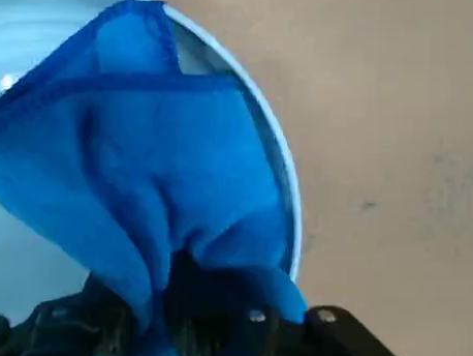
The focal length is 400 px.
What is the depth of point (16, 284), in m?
0.172
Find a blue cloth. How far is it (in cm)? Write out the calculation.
Position in the image: (130, 160)
Opposite edges: (61, 246), (256, 134)
Size in the image = √((256 − 61)² + (246 − 134)²) = 225 px
Physical size ≈ 7.7 cm
Distance = focal length × physical size ÷ size in the image = 400 × 7.7 ÷ 225 = 13.7 cm
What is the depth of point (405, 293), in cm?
19.5
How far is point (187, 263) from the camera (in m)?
0.132
